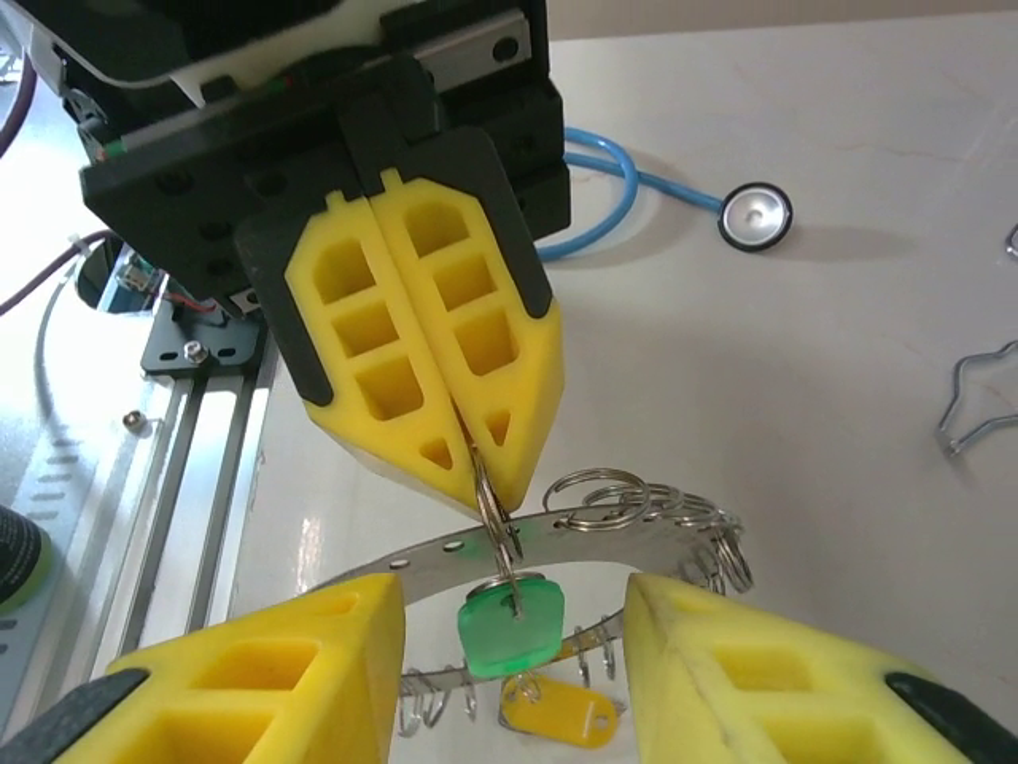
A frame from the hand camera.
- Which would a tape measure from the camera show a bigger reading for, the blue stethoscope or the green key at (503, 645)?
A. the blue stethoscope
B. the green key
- A
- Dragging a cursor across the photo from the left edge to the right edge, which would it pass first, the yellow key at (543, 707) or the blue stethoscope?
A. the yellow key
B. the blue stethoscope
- A
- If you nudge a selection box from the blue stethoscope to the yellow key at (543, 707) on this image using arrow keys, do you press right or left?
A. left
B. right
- A
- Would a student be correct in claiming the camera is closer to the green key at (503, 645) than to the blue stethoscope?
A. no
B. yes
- B
